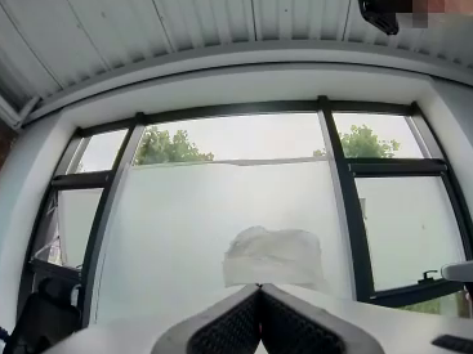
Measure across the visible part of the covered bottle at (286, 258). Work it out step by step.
Physical size: about 25.3 cm
Opposite edges: (225, 255), (321, 261)
Size in the image = sqrt((321 - 225)^2 + (261 - 255)^2) = 96 px
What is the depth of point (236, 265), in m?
0.462
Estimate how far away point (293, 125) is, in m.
1.512
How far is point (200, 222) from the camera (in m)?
1.205
